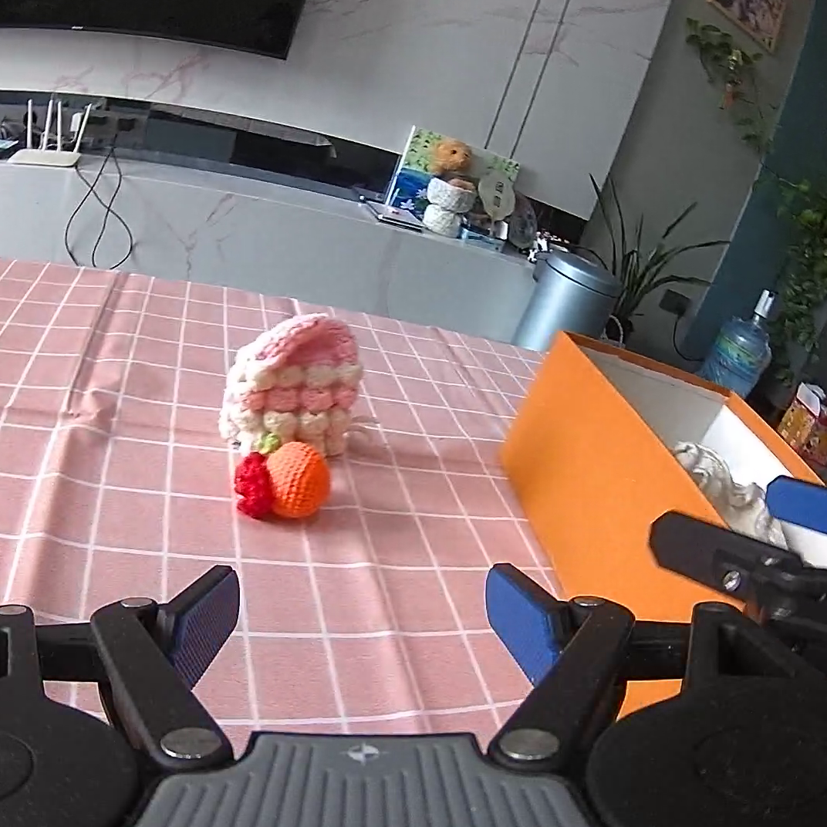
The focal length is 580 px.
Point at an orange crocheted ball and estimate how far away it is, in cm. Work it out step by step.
Pixel: (297, 468)
Edges: (293, 442), (305, 517)
Apparent size = √((305 − 293)² + (517 − 442)²) = 76 px
Physical size ≈ 4.2 cm
Distance from the camera = focal length × physical size ÷ apparent size = 580 × 4.2 ÷ 76 = 32.1 cm
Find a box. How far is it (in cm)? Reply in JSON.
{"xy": [592, 471], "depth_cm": 33.3}
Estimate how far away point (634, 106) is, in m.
1.640
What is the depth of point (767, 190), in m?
1.882
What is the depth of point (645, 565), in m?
0.273
